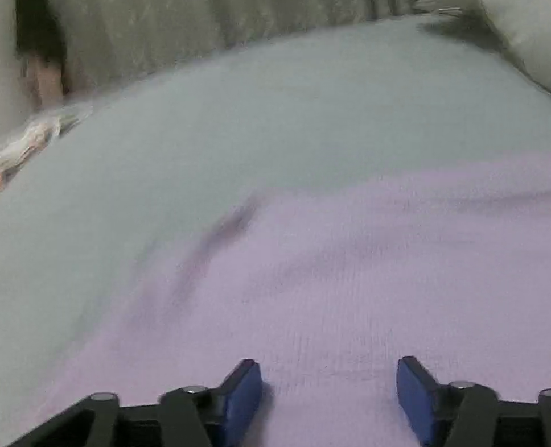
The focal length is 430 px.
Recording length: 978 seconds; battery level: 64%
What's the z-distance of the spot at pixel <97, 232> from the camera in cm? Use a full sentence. The image puts the spot at pixel <97, 232> at a depth of 34.5 cm.
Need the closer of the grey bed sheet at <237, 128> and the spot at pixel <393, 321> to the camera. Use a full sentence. In this photo, of the grey bed sheet at <237, 128> and the spot at pixel <393, 321>, the one closer to the camera is the spot at pixel <393, 321>.
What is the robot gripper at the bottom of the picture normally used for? It is used for grasping and holding objects.
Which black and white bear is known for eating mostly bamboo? The giant panda eats mostly bamboo.
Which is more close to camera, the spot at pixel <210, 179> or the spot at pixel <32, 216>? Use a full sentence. Comparing the spot at pixel <210, 179> and the spot at pixel <32, 216>, the smaller distance from the camera belongs to the spot at pixel <210, 179>.
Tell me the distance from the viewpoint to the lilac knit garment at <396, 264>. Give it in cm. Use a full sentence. The distance between the lens and the lilac knit garment at <396, 264> is 21.0 cm.
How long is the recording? The recording is 978 seconds long.
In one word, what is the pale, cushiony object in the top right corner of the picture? Pillow
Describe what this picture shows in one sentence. A soft lilac piece of fabric lies on a pale grey-green covered surface, with two dark gripper fingers reaching in from the bottom edge.
